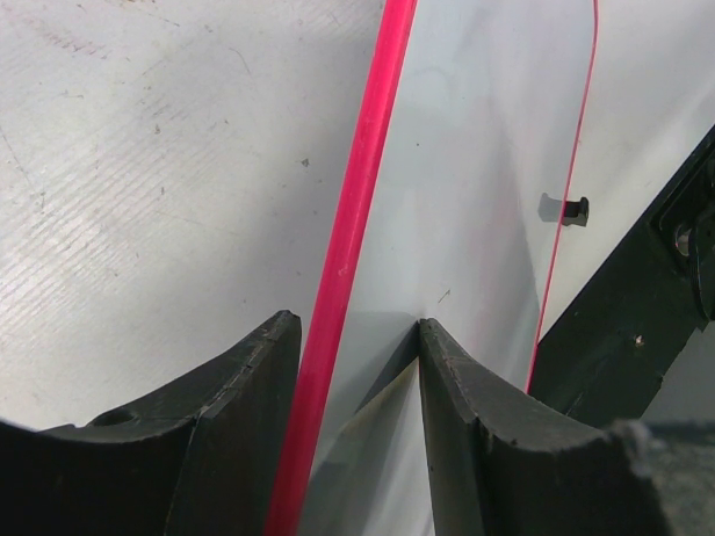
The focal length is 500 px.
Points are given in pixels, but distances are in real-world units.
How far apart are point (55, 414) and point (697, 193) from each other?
0.53 meters

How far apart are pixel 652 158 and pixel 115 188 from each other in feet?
1.41

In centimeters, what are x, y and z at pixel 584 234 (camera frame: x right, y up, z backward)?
(18.8, 2.7, -40.8)

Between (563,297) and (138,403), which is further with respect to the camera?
(563,297)

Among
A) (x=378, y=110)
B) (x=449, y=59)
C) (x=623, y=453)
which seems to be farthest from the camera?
(x=449, y=59)

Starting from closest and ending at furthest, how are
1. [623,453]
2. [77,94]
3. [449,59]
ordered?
[623,453]
[449,59]
[77,94]

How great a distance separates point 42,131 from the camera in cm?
26.0

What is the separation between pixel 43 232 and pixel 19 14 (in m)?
0.11

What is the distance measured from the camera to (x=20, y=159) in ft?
0.84

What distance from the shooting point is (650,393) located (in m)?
0.44

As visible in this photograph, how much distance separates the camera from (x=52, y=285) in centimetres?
26.3

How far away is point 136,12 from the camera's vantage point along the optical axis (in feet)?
0.90

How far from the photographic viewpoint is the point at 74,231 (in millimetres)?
266

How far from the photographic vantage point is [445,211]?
0.16m

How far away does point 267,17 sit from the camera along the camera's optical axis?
0.995 feet

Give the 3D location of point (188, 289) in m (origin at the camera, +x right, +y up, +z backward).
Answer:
(-0.096, -0.012, -0.289)

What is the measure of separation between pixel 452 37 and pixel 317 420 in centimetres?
11.3

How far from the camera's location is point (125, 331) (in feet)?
0.91

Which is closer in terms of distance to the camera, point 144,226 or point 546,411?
point 546,411

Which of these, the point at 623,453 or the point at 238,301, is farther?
the point at 238,301

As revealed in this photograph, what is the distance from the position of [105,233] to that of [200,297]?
0.06m

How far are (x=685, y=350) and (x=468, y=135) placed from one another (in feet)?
1.38

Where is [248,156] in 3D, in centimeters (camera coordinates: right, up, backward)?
(-6.4, 6.6, -30.1)
